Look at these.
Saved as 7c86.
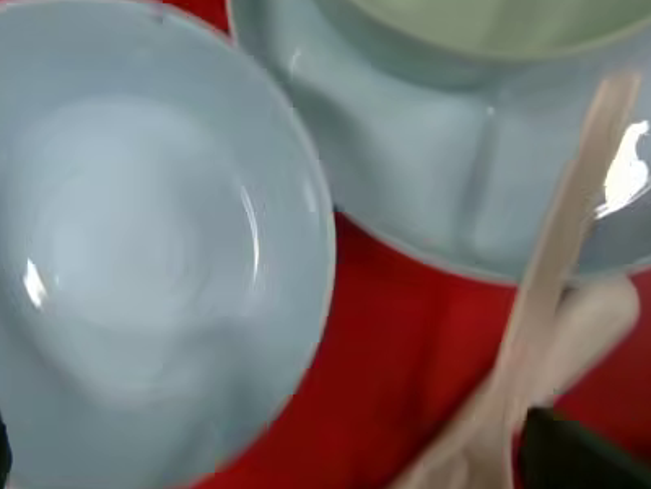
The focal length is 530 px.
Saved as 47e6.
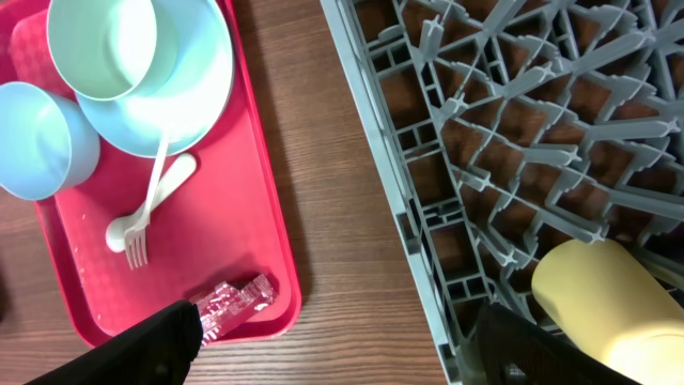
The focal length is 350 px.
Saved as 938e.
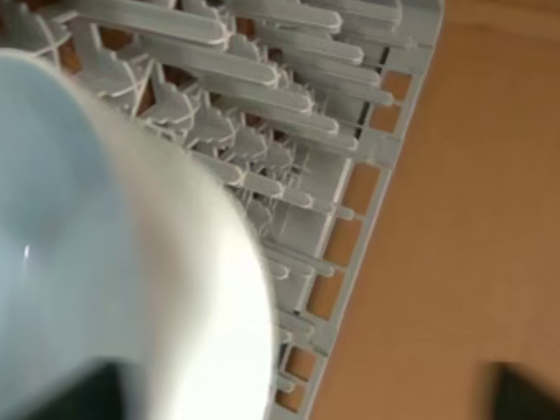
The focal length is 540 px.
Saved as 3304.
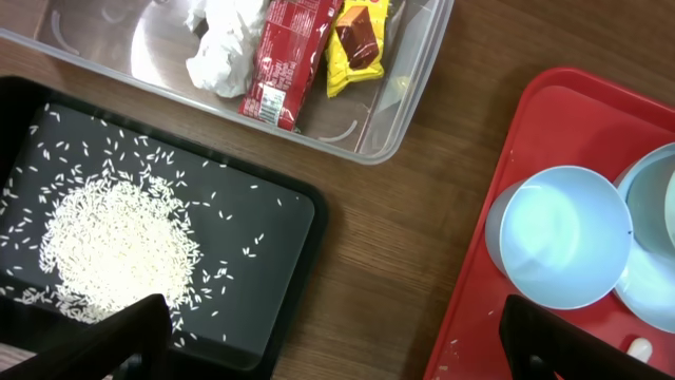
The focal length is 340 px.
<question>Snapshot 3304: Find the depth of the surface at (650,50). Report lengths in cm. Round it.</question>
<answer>Approximately 34 cm.</answer>
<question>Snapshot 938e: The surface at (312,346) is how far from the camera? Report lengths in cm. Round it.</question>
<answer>That's 52 cm.</answer>
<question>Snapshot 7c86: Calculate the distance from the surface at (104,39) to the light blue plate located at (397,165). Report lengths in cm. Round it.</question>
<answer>Estimated: 9 cm.</answer>
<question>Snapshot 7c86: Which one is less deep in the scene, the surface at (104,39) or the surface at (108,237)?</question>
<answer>That's the surface at (104,39).</answer>
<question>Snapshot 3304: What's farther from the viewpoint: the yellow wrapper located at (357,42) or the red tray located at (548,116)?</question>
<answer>The more distant is the red tray.</answer>
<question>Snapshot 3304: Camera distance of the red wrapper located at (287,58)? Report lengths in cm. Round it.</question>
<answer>Looks like 26 cm.</answer>
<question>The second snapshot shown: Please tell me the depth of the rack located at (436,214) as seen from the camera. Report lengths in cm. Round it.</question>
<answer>Looks like 31 cm.</answer>
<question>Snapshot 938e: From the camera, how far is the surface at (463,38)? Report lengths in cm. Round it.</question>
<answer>Depth: 56 cm.</answer>
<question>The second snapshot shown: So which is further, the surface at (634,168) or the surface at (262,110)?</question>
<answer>My answer is the surface at (262,110).</answer>
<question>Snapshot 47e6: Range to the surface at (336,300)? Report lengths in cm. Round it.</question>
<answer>35 cm or so.</answer>
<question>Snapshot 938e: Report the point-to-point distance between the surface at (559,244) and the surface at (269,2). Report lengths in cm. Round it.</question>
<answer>Around 36 cm, point to point.</answer>
